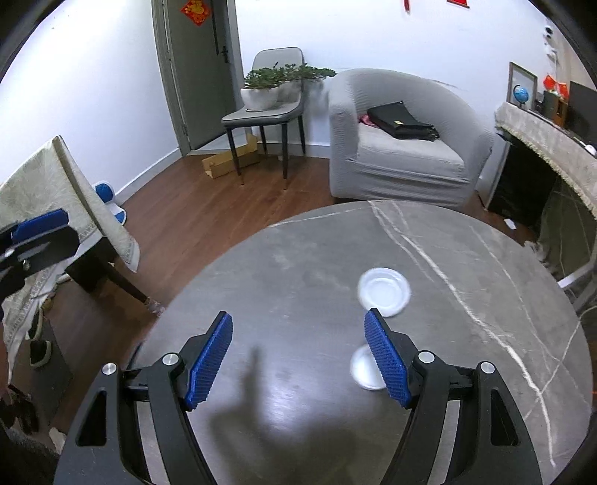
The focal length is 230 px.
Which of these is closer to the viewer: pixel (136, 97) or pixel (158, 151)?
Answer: pixel (136, 97)
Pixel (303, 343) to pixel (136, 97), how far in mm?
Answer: 2176
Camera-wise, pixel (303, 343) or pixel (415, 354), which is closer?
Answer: pixel (415, 354)
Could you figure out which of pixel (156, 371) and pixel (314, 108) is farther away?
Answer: pixel (314, 108)
